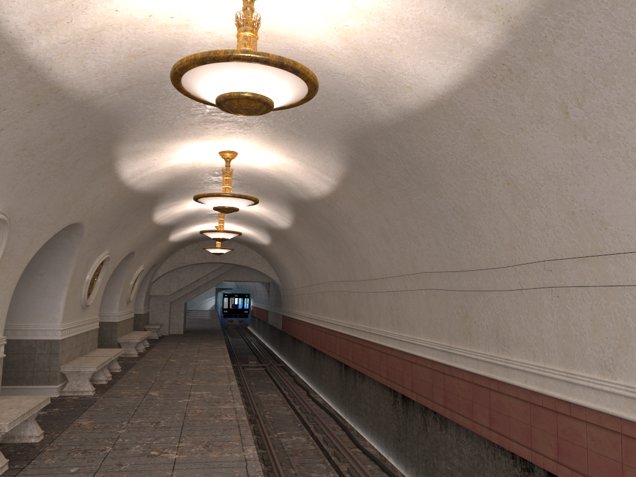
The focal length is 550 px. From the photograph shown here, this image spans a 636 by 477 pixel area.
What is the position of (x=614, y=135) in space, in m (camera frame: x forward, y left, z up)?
(3.51, -1.89, 0.66)

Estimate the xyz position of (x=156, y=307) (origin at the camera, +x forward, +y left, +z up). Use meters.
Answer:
(23.49, 6.87, -2.95)

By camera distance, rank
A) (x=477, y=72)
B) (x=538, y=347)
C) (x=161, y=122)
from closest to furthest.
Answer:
(x=477, y=72), (x=538, y=347), (x=161, y=122)

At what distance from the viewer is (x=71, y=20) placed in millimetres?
3835

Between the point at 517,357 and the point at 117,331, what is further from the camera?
the point at 117,331

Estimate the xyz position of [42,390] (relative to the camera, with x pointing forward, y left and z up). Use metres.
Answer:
(9.42, 4.71, -2.61)

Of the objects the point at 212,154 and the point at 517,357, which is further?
the point at 212,154

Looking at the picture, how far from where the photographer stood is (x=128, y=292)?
16.6 meters

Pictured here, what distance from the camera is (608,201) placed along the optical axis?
12.7ft

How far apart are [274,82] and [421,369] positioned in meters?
5.62

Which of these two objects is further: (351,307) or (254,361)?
(254,361)

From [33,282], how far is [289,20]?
7.37 metres

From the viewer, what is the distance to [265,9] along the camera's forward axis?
13.9ft

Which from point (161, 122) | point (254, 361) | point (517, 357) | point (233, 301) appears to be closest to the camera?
point (517, 357)

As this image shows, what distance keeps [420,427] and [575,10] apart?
6.56m

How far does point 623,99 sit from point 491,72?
96cm

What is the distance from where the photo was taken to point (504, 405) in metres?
5.74

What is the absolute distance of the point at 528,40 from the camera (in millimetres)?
3489

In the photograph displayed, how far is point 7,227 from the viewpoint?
578cm

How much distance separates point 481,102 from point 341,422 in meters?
9.74

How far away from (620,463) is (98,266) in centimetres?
994

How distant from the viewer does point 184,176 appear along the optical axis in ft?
32.2

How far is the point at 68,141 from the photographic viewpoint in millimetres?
5739
